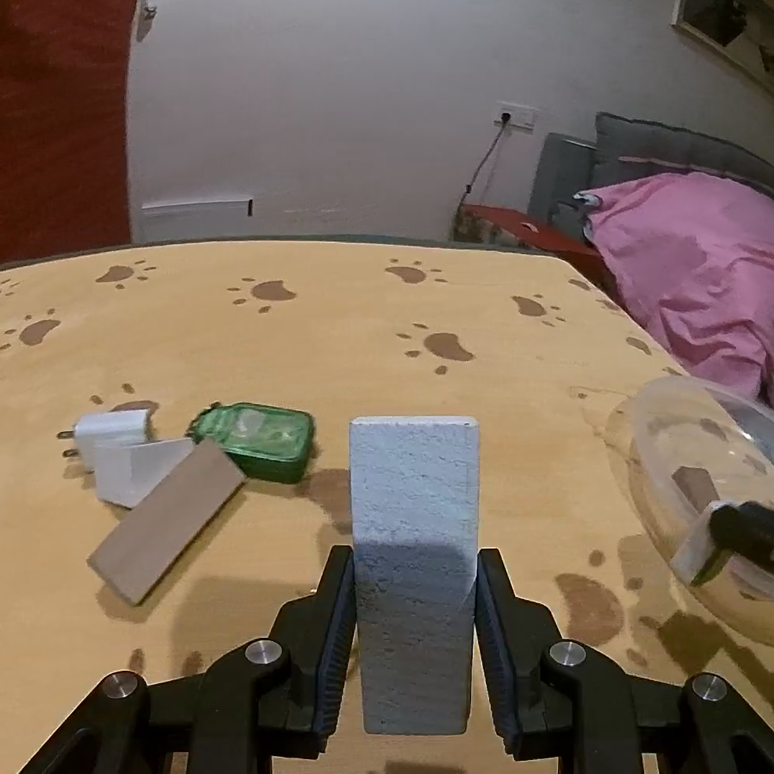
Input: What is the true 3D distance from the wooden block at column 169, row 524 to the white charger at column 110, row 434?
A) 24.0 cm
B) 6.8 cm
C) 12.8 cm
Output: B)
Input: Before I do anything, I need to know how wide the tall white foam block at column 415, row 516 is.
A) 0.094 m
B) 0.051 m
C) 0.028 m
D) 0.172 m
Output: C)
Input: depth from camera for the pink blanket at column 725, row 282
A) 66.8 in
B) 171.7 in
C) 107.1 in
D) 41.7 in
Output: D)
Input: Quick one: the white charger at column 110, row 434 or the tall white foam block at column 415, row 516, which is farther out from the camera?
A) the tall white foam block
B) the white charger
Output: B)
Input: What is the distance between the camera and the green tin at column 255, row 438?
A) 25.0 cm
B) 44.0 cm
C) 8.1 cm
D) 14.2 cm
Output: A)
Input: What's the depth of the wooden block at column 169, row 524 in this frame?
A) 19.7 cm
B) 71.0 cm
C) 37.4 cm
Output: A)
